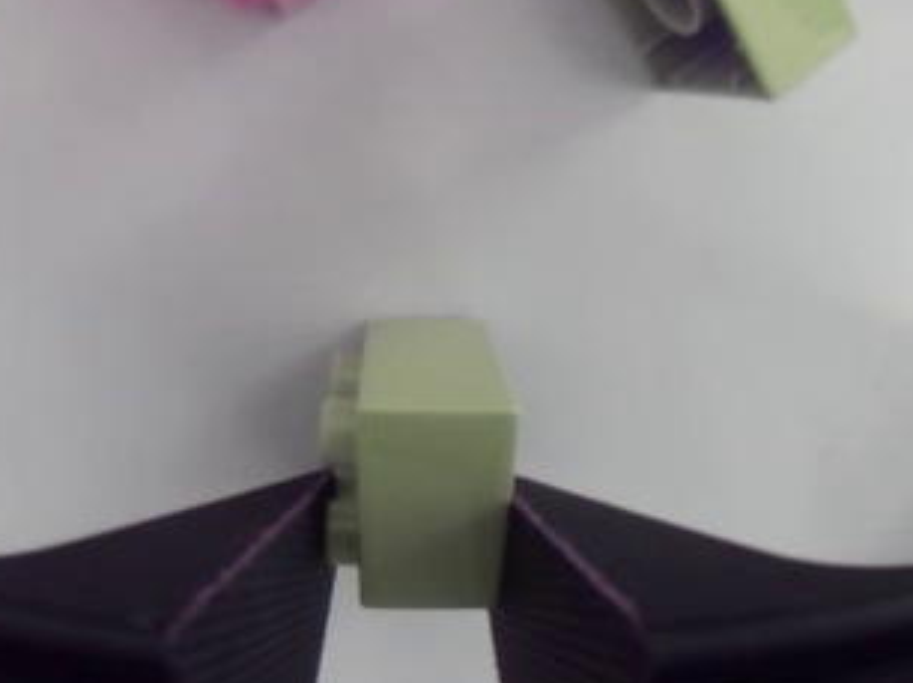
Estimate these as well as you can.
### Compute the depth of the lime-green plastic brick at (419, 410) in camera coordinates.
approx. 8.1cm

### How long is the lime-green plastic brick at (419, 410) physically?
approx. 4.3cm

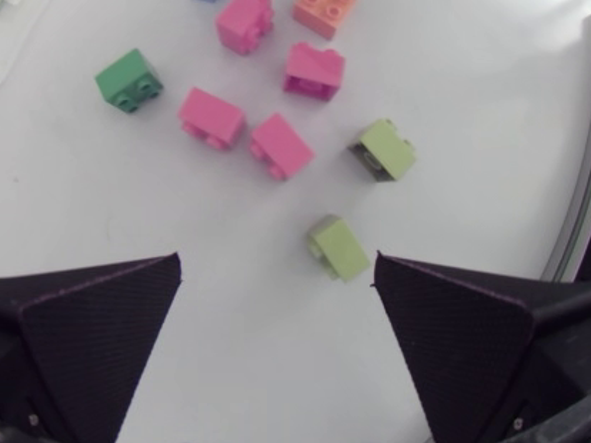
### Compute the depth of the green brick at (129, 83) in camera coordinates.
approx. 16.5cm

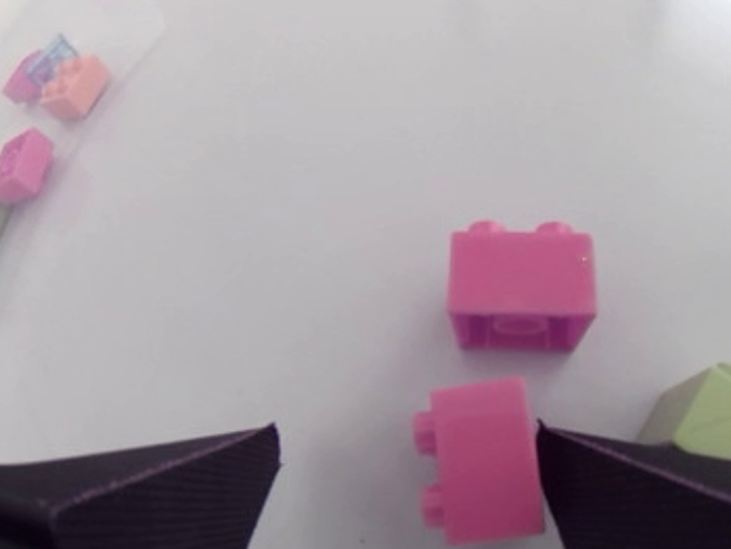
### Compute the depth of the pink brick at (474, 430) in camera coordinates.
approx. 9.0cm

